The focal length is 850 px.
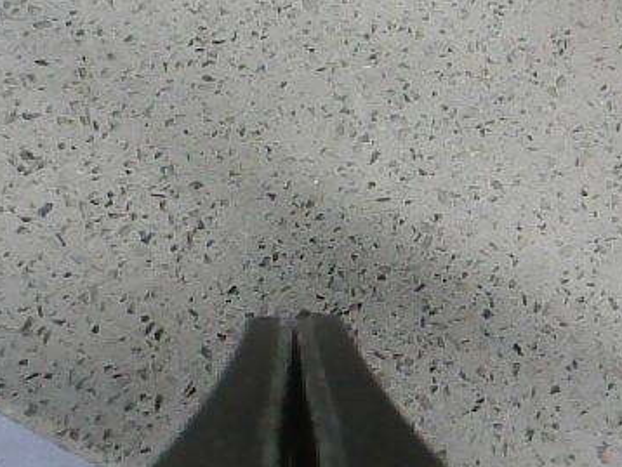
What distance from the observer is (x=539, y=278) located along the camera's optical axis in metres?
0.215

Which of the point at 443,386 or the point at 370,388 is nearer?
the point at 370,388

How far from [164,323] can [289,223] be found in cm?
3.8

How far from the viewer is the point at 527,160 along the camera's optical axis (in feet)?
0.738

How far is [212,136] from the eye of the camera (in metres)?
0.212

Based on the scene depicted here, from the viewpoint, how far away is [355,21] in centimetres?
22.9

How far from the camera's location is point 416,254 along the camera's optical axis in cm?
21.2

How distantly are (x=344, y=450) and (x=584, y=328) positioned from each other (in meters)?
0.148

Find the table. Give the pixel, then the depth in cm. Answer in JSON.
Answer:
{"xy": [436, 37], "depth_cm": 23.2}

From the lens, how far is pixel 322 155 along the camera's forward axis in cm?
21.5

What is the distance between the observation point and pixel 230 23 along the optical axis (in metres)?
0.222

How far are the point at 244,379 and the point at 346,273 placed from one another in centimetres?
11.4

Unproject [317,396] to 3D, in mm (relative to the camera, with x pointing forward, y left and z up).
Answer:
(90, -1, -17)

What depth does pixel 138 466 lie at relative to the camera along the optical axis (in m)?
0.187

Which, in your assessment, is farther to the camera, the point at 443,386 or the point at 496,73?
the point at 496,73

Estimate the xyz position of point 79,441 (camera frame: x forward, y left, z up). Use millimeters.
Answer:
(187, 50, -45)

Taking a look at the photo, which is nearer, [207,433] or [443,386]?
[207,433]

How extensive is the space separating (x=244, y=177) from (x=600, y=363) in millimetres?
97
